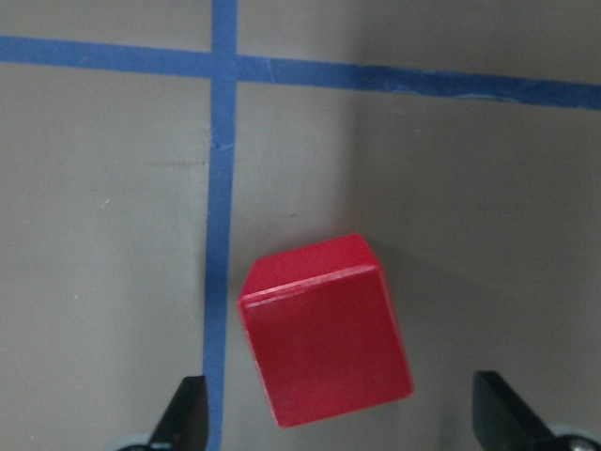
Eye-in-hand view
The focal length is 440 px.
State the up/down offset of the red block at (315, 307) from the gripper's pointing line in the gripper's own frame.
0.03 meters up

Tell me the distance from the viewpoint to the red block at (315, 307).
~0.14 meters

